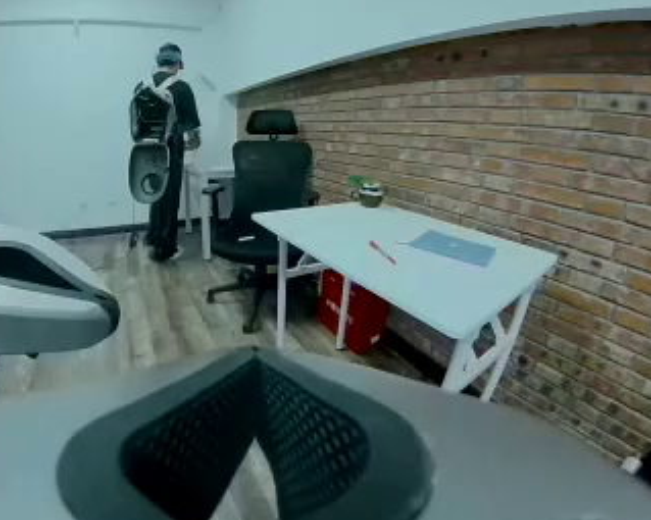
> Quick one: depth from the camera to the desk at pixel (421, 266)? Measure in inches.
That's 30.0 in.
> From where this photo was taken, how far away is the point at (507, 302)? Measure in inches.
I'd estimate 24.4 in.
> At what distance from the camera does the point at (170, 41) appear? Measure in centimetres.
The point at (170, 41) sits about 227.9 cm away.
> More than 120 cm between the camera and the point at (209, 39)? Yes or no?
yes
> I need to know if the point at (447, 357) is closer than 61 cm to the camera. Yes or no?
no
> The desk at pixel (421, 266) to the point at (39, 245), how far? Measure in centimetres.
I get 74.2 cm.
